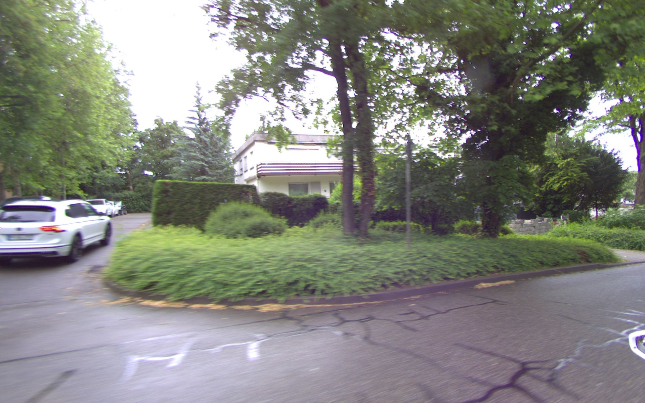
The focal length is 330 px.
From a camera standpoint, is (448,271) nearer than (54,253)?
Yes

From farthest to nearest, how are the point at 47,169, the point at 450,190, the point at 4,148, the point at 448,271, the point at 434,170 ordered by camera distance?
1. the point at 47,169
2. the point at 4,148
3. the point at 434,170
4. the point at 450,190
5. the point at 448,271

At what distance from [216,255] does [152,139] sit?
1825 inches

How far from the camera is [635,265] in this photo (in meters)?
10.3

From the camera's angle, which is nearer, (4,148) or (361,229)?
(361,229)

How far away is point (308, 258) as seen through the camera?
6.23 meters

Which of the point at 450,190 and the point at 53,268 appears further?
the point at 450,190

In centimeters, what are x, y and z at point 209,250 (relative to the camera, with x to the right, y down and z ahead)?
(-230, 89, 662)

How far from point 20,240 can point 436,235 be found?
1084 cm

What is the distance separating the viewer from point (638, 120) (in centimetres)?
2127

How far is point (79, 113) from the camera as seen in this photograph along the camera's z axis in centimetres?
2398

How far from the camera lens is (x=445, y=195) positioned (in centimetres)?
1092

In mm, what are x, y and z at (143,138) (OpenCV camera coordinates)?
(-24531, -8506, 44848)

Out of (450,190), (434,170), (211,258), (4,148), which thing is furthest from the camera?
(4,148)

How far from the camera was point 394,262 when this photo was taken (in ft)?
21.9

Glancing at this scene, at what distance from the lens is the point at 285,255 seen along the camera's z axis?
6.22m

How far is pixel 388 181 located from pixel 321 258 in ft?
19.1

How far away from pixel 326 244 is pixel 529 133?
9991 millimetres

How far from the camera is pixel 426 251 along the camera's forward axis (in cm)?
737

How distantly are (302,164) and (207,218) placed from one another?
48.0 feet

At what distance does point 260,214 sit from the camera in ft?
34.3

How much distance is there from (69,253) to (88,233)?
147 centimetres

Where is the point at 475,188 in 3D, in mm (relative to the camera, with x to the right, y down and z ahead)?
(4815, -461, 10562)
